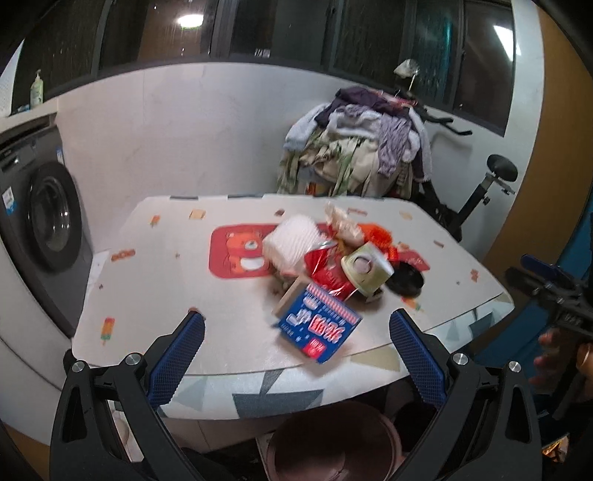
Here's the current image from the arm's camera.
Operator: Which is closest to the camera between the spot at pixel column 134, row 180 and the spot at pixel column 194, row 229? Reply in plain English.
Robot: Of the spot at pixel column 134, row 180 and the spot at pixel column 194, row 229, the lower depth value goes to the spot at pixel column 194, row 229.
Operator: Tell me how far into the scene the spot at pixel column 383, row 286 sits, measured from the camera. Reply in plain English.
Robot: The depth of the spot at pixel column 383, row 286 is 42.9 centimeters.
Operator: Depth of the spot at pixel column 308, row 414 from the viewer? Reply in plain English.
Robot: From the look of it, the spot at pixel column 308, row 414 is 39.6 centimeters from the camera.
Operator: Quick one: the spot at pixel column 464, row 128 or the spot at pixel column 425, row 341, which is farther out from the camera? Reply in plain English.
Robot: In terms of distance to the camera, between the spot at pixel column 425, row 341 and the spot at pixel column 464, row 128 the larger belongs to the spot at pixel column 464, row 128.
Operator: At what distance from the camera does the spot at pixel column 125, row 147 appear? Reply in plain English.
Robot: The distance from the camera to the spot at pixel column 125, row 147 is 82.8 centimeters.
